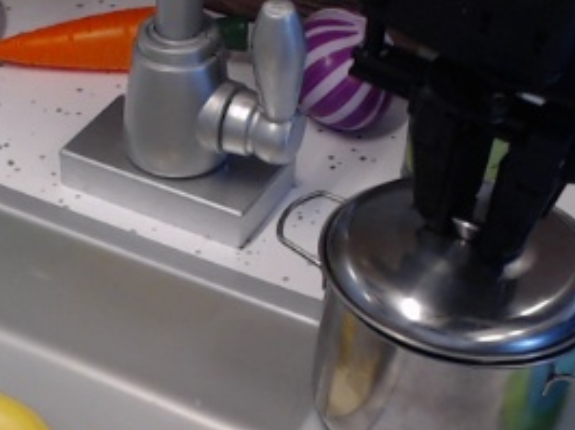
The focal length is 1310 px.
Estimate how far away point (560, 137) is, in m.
0.371
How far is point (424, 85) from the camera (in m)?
0.386
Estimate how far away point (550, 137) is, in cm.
37.1
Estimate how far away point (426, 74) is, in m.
0.395
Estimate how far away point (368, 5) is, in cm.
38.7
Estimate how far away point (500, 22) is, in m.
0.357
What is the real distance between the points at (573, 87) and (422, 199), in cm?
6.5
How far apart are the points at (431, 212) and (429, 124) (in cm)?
3.4
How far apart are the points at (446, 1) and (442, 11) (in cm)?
0.6
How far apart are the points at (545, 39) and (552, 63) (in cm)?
0.7
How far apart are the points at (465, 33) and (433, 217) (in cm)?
6.6
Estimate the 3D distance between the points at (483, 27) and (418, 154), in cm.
5.0
